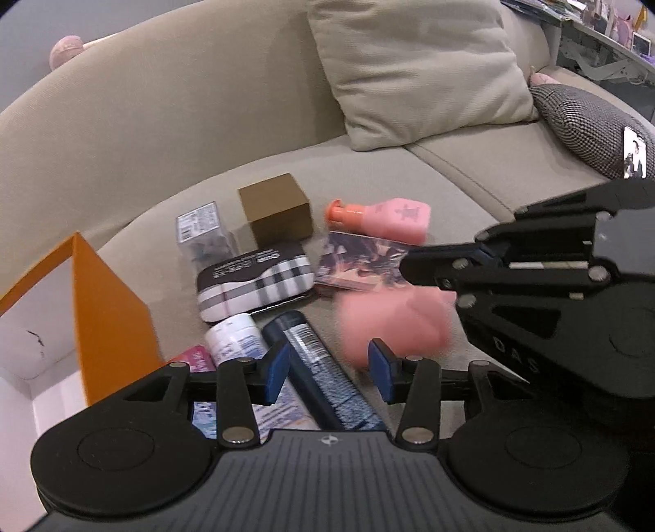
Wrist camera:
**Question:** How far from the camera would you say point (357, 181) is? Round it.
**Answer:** Somewhere near 36 cm.

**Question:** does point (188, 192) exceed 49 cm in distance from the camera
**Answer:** nope

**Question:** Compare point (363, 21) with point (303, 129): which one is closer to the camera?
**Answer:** That's point (363, 21).

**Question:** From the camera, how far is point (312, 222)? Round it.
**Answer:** It's 28 cm away.

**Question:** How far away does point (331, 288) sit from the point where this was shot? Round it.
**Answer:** 23 cm from the camera.

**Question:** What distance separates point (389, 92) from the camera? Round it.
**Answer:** 36 cm.

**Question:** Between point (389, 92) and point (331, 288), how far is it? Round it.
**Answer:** I'd say 29 cm.

